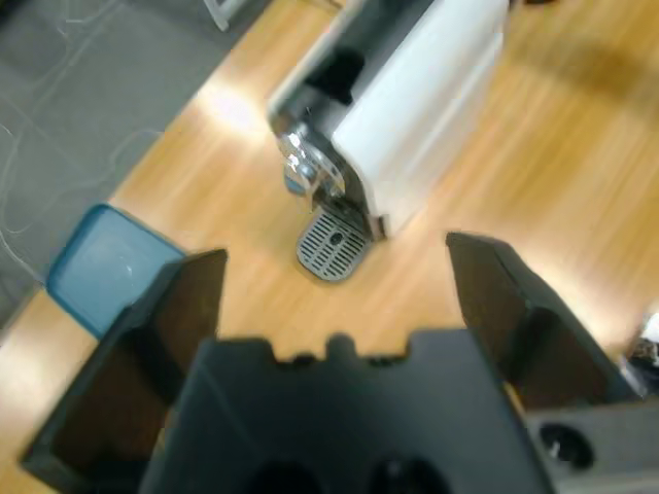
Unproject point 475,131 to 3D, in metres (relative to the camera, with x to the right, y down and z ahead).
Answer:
(0.184, -0.180, 0.405)

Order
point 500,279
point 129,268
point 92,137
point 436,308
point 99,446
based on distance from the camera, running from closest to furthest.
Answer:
1. point 99,446
2. point 500,279
3. point 436,308
4. point 129,268
5. point 92,137

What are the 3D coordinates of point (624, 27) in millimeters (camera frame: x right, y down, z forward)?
(401, -333, 398)

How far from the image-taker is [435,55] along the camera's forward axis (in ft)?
0.675

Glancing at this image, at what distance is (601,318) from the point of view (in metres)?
0.327

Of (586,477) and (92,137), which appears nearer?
(586,477)

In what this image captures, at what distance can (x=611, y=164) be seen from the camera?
0.361 m

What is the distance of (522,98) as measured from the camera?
1.322ft

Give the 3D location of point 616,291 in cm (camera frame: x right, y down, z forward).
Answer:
(30.6, 2.7, 32.9)

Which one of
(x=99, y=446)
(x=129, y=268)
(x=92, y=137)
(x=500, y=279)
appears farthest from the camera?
(x=92, y=137)

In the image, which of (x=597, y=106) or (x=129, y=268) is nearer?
(x=597, y=106)

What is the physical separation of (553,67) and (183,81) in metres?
1.738

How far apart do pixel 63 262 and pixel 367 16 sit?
0.559 metres

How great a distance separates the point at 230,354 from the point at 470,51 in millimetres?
275

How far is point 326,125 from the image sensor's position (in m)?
0.196

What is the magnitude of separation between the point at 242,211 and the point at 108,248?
8.83 inches

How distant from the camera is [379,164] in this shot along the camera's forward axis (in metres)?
0.214

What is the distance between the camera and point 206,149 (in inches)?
19.12

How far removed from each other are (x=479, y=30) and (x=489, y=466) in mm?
285

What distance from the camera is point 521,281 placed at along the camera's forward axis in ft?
0.270

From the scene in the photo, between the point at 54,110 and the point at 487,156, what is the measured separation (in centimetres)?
239.8

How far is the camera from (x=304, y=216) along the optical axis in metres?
0.425

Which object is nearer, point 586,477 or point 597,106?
point 586,477
